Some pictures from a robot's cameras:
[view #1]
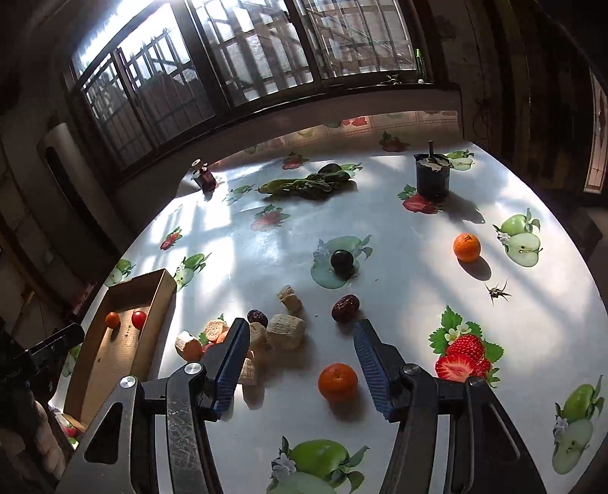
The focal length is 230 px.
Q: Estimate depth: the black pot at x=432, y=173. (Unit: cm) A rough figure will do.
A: ~29 centimeters
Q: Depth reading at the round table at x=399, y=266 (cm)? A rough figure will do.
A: ~25 centimeters
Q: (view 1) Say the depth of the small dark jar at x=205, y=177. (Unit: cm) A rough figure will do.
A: ~64 centimeters
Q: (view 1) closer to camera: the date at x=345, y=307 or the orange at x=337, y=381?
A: the orange
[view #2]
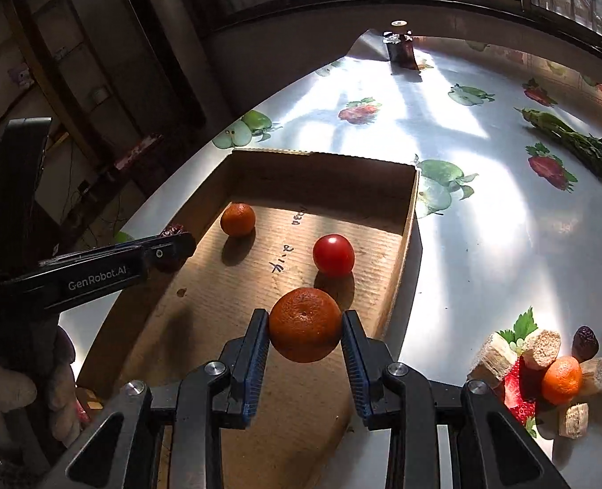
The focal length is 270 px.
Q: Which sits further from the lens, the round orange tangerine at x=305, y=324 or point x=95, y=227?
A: point x=95, y=227
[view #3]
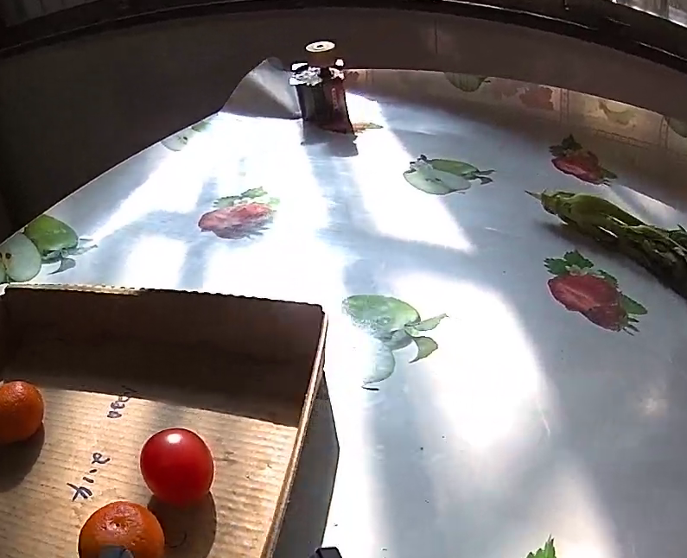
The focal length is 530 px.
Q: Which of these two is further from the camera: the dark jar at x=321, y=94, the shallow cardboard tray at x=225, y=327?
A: the dark jar
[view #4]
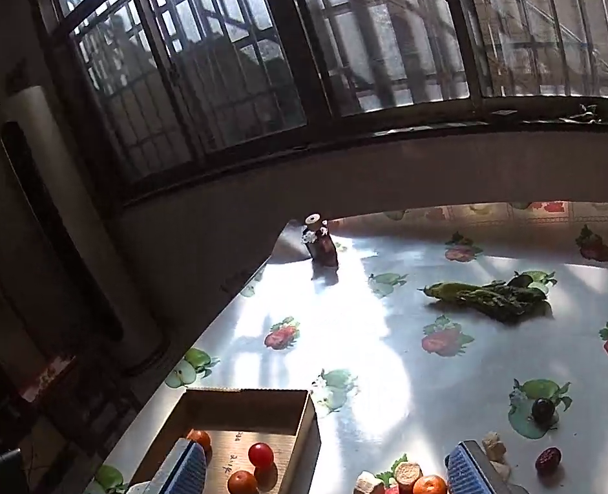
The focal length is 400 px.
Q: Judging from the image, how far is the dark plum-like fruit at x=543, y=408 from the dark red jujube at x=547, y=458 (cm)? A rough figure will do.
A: ~7 centimeters
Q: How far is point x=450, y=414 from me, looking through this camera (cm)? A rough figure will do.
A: ~40 centimeters
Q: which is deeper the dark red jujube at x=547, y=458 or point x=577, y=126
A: point x=577, y=126
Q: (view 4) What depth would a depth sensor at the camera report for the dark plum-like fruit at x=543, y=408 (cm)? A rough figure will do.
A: ~34 centimeters
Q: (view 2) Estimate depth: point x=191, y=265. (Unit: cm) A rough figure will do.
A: ~24 centimeters
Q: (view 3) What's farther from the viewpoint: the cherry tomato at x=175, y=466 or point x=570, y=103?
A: point x=570, y=103
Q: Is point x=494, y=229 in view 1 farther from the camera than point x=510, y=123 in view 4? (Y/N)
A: N
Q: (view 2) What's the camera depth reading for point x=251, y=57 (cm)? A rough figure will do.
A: ~141 centimeters
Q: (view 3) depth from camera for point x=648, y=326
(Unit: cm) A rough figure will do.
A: ~31 centimeters
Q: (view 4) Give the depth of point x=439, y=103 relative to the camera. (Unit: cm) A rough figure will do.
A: ~134 centimeters
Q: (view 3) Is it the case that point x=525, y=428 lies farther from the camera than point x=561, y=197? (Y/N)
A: N
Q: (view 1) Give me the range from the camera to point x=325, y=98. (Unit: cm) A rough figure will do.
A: ~96 centimeters
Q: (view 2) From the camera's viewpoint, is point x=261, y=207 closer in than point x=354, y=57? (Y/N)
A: Y
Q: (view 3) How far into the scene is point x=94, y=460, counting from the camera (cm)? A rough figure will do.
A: ~21 centimeters
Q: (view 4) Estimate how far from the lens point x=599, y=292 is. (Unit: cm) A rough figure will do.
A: ~49 centimeters
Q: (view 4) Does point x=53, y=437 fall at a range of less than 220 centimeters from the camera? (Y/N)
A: Y
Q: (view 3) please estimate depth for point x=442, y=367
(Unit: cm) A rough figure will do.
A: ~27 centimeters
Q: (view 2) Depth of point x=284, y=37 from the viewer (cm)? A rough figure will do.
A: ~119 centimeters
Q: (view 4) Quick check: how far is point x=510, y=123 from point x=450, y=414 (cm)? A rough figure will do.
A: ~110 centimeters
